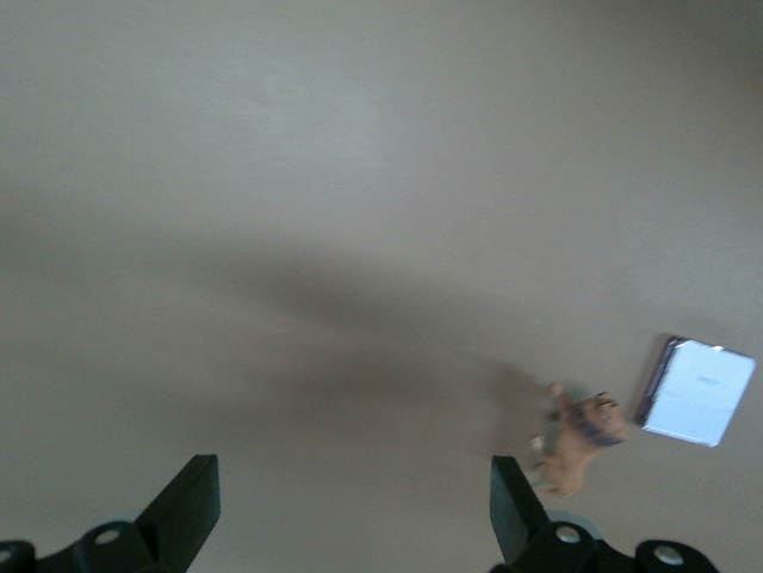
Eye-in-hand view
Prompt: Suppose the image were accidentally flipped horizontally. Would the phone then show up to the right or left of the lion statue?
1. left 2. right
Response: 1.

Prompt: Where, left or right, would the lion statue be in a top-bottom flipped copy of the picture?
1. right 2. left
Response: 1.

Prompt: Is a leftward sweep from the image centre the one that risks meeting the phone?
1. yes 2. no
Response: 2.

